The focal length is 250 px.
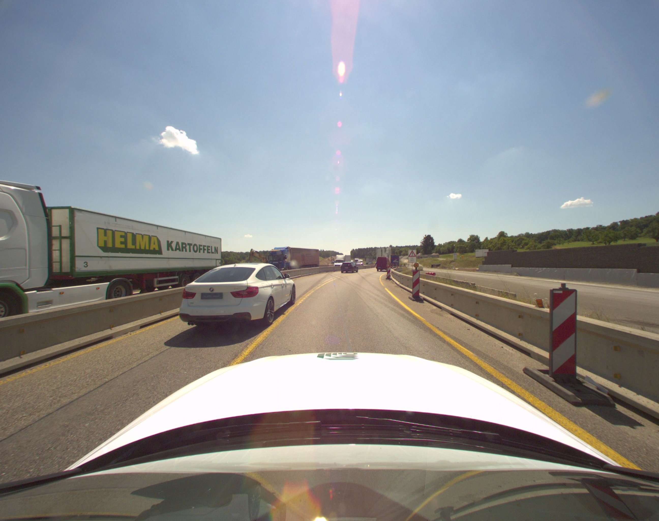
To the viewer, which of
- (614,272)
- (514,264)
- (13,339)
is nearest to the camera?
(13,339)

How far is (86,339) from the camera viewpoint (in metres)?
4.73

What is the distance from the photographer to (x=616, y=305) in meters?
15.4

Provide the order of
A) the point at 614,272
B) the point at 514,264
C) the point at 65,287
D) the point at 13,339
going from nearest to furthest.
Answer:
1. the point at 13,339
2. the point at 65,287
3. the point at 614,272
4. the point at 514,264

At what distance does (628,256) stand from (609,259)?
1.97m

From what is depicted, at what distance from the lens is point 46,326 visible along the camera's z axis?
13.4ft

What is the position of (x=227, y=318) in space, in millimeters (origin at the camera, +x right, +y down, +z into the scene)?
(-1822, 996, 4211)

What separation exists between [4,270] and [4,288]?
1.50 feet

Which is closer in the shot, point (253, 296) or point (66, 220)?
point (253, 296)

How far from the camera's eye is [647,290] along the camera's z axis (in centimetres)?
2408

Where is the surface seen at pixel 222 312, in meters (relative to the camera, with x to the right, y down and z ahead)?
(-1.92, 0.90, 4.25)

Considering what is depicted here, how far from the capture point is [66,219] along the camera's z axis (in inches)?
316

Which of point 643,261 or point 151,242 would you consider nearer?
point 151,242

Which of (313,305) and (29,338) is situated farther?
(313,305)

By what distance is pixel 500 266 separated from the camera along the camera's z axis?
5244 centimetres

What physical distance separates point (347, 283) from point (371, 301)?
8.09 m

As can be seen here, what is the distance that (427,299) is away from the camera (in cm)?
966

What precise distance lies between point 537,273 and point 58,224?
5655 cm

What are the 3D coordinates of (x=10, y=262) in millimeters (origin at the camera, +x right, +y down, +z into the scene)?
(-8613, 96, 6566)

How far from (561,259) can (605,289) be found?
17.1 metres

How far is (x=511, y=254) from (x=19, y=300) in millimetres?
61562

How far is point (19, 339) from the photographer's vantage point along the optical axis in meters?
3.74

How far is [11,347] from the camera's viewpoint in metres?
3.63
